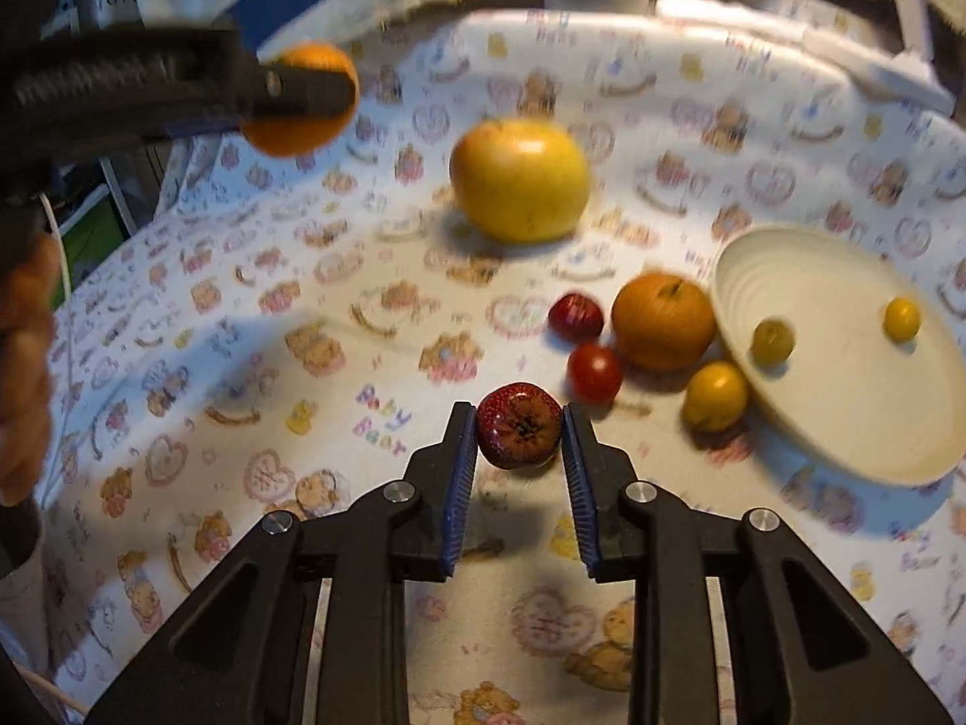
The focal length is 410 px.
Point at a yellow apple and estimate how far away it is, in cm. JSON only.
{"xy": [521, 180], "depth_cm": 22.5}
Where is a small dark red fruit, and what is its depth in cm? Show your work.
Pixel: (519, 426)
Endpoints: (518, 382), (518, 469)
Span in pixels = 469 - 382 = 87 px
Actual span ~ 2.5 cm
Depth = focal length * actual span / span in pixels = 410 * 2.5 / 87 = 11.8 cm
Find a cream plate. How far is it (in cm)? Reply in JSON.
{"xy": [853, 379], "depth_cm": 16.7}
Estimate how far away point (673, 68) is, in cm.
21.4
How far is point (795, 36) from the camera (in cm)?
19.7
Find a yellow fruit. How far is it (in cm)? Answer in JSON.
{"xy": [716, 396], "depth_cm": 15.0}
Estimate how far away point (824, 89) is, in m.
0.176
